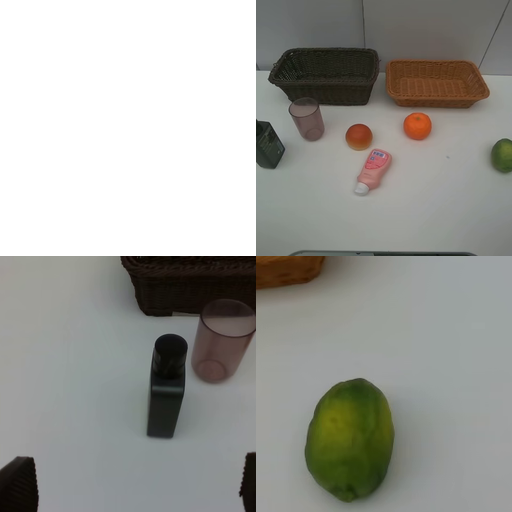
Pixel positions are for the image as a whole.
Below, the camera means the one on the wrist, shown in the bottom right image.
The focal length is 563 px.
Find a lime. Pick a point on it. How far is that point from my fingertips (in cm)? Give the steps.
Where the fingertips would meet: at (372, 457), depth ≈ 12.0 cm
Lime: at (350, 439), depth ≈ 36.1 cm
Forward = object depth - fingertip depth = 36.1 - 12.0 = 24.1 cm
Right of the fingertips ≈ -0.5 cm
Down from the fingertips ≈ 5.1 cm
Straight-line distance = √(forward² + right² + down²) = √(24.1² + (-0.5)² + 5.1²) = 24.6 cm
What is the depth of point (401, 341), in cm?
48.4
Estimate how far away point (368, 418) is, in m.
0.371
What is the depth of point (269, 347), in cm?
49.6
